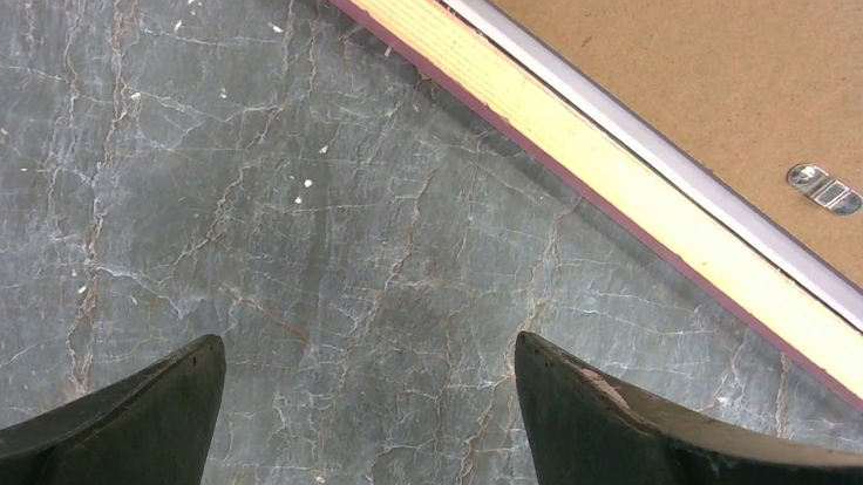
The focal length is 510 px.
Q: In a straight line, how far is the brown board @ x=736, y=72 from the fingertips?
1: 13.6 inches 2: 6.2 inches 3: 29.7 inches
A: 2
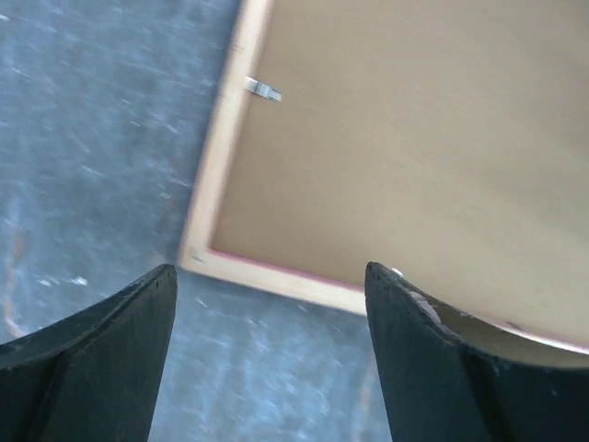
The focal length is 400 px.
Q: In a straight line, how far is the brown backing @ x=447, y=158 from the fingertips?
1: 11.2 inches 2: 7.3 inches 3: 3.1 inches 4: 4.8 inches
A: 2
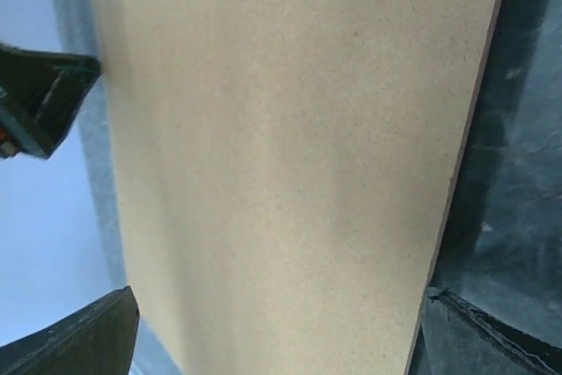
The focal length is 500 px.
Q: In a straight line, how far is the brown board @ x=293, y=72 from the fingertips?
1: 3.6 inches 2: 2.3 inches 3: 0.9 inches 4: 1.5 inches
A: 1
